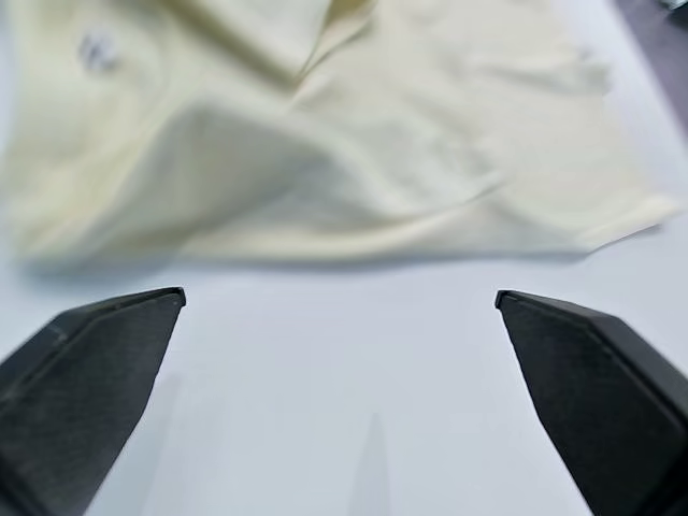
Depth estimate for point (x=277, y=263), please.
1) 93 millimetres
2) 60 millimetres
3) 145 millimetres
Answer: 3)
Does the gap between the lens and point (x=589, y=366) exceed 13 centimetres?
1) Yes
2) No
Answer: 2)
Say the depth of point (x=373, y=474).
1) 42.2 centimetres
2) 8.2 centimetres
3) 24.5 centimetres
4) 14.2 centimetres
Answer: 4)
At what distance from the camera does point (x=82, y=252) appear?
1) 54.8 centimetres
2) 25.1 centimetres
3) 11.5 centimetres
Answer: 3)
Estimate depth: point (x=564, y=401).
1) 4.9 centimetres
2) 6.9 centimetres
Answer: 2)
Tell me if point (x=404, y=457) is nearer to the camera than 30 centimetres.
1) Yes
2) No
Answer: 1)
